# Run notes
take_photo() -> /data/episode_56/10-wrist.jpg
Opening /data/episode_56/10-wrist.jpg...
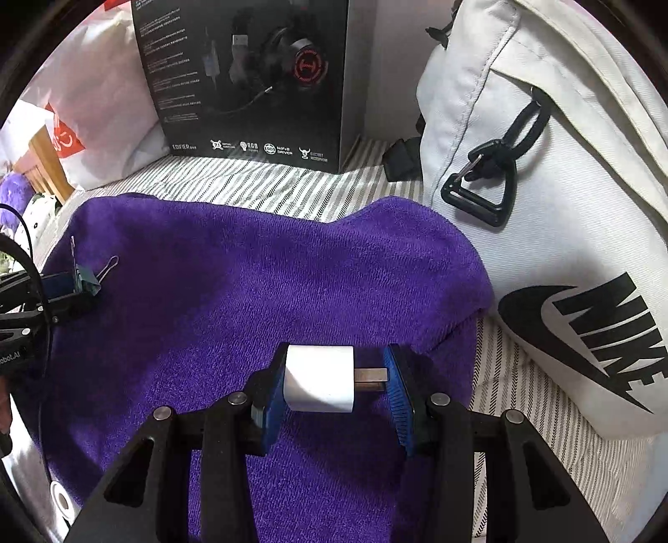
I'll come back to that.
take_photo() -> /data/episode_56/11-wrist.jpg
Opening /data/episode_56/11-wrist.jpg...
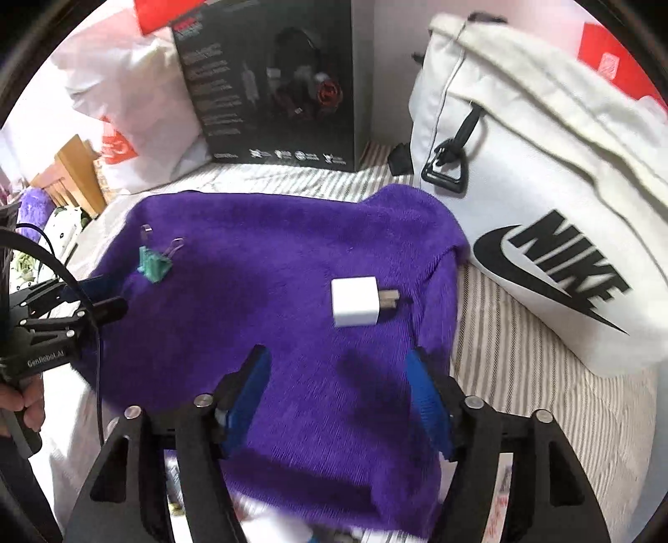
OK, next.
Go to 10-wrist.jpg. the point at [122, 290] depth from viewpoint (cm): 14.0
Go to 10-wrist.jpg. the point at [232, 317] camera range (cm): 13.7
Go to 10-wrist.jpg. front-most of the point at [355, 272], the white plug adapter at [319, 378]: white plug adapter at [319, 378]
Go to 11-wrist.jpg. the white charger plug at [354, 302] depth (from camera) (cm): 15.7
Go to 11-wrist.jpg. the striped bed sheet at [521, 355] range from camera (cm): 16.0
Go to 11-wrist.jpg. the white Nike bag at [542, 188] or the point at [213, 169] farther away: point at [213, 169]
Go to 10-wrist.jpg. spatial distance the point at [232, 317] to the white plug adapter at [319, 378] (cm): 7.0
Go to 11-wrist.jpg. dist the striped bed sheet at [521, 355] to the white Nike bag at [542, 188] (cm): 12.6
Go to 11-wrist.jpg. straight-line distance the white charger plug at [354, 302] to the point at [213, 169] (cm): 29.6
